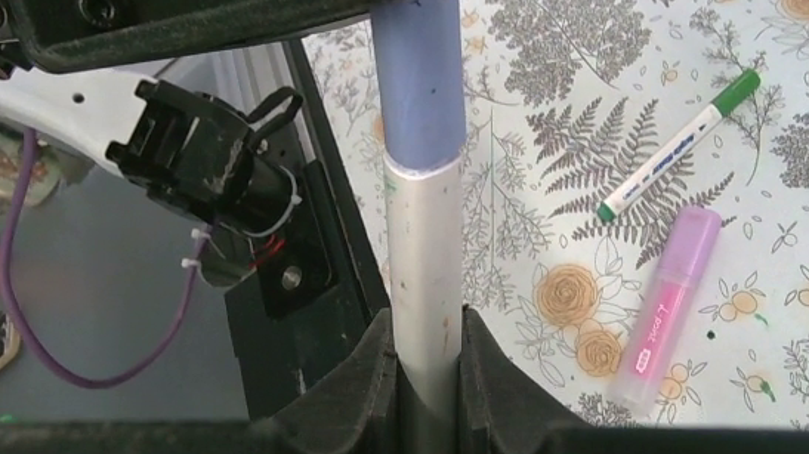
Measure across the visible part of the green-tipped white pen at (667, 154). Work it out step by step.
True size ≈ 12.4 cm
Edge pixels: (599, 217), (756, 74)
Size in the image = √((756 − 599)² + (217 − 74)²) = 212 px
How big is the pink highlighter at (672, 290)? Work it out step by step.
True size ≈ 11.6 cm
Edge pixels: (627, 407), (704, 208)
Size in the image = √((704 − 627)² + (407 − 208)²) = 213 px
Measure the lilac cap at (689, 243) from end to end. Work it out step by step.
True size ≈ 4.3 cm
Edge pixels: (676, 280), (703, 208)
Size in the image = √((703 − 676)² + (280 − 208)²) = 77 px
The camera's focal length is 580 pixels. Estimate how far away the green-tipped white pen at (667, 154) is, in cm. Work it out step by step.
Depth = focal length × true size ÷ size in the image = 580 × 12.4 ÷ 212 = 33.9 cm
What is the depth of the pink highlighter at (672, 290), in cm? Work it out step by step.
Depth = focal length × true size ÷ size in the image = 580 × 11.6 ÷ 213 = 31.6 cm
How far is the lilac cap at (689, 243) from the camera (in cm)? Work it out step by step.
Depth = focal length × true size ÷ size in the image = 580 × 4.3 ÷ 77 = 32.4 cm
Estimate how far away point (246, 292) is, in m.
0.497
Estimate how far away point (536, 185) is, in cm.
39.5
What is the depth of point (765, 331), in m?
0.299
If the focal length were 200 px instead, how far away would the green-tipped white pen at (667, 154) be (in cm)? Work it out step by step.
Depth = focal length × true size ÷ size in the image = 200 × 12.4 ÷ 212 = 11.7 cm
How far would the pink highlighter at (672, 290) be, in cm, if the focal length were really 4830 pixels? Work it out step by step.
Depth = focal length × true size ÷ size in the image = 4830 × 11.6 ÷ 213 = 263.0 cm
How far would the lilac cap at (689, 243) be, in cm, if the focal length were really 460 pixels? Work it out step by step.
Depth = focal length × true size ÷ size in the image = 460 × 4.3 ÷ 77 = 25.7 cm
